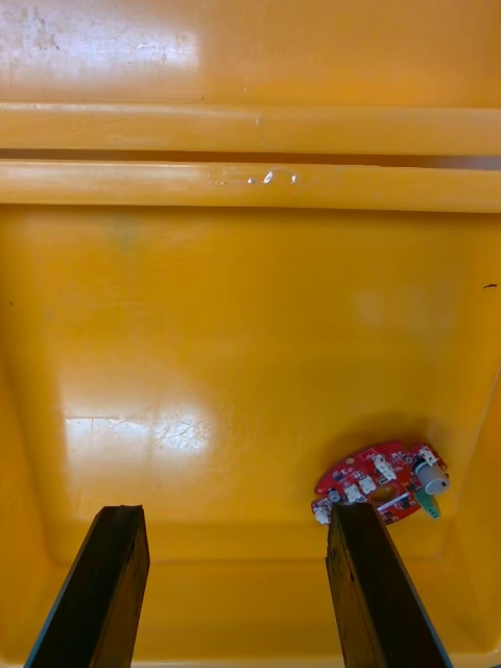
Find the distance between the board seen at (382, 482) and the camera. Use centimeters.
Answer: 27.0 centimeters
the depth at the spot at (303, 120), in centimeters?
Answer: 13.9 centimeters
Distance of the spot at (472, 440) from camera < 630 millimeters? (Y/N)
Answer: Y
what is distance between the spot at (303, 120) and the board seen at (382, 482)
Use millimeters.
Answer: 230 millimeters
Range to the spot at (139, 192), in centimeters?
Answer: 14.5 centimeters
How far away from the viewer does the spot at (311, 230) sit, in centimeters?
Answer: 21.6 centimeters
